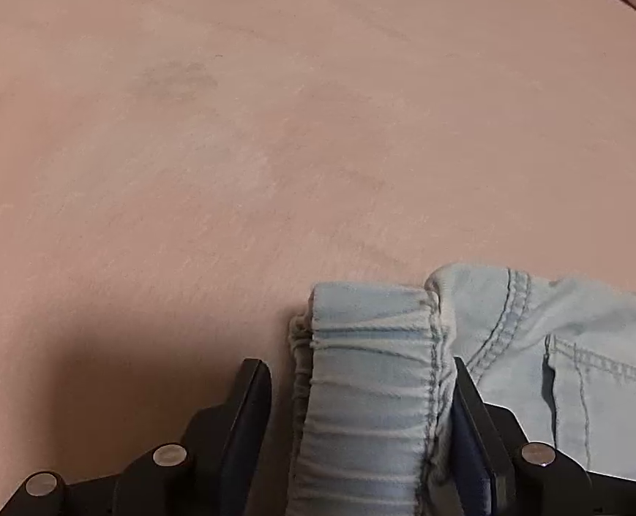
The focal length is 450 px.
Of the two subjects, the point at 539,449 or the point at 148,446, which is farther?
the point at 148,446

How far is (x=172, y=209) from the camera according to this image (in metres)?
0.144

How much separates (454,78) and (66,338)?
0.205 meters

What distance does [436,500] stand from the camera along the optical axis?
9.0 cm

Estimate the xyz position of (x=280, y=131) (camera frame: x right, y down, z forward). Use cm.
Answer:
(-1.4, -4.8, 16.8)

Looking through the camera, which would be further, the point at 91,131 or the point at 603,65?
the point at 603,65

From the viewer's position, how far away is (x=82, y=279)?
0.127m

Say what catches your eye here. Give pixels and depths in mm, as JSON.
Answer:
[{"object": "gathered elastic waistband", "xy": [369, 425], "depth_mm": 95}, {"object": "pink bed", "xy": [318, 104], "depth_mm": 179}]

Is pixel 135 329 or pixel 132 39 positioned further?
pixel 132 39

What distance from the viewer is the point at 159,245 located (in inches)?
5.42

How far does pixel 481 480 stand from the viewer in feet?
0.238

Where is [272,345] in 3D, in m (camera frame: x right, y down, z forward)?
(-0.013, 0.026, 0.133)

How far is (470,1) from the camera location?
0.260m

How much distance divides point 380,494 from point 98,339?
3.45 inches

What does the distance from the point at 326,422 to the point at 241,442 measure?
20 millimetres

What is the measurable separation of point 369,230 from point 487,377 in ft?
0.209

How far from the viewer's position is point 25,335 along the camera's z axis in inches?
4.51

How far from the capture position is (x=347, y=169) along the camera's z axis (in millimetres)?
167
